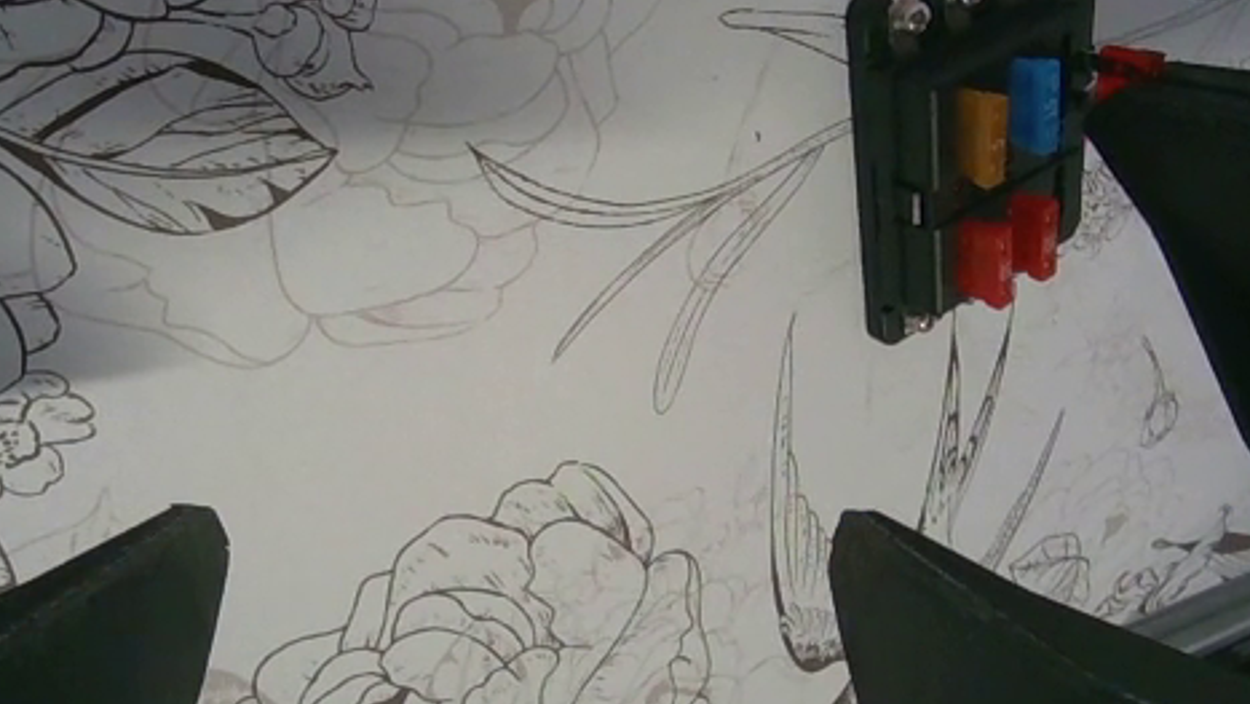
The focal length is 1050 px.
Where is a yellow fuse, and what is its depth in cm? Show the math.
Pixel: (983, 116)
Edges: (982, 92), (982, 186)
Size in pixels = 186 − 92 = 94 px
Actual size ≈ 1.8 cm
Depth = focal length × actual size ÷ size in pixels = 1050 × 1.8 ÷ 94 = 20.1 cm
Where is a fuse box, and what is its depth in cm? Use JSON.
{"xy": [972, 44], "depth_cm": 21.2}
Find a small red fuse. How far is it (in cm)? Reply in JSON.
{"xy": [983, 239], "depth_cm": 22.5}
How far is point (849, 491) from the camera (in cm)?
28.2
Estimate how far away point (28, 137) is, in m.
0.148
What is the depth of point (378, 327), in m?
0.189
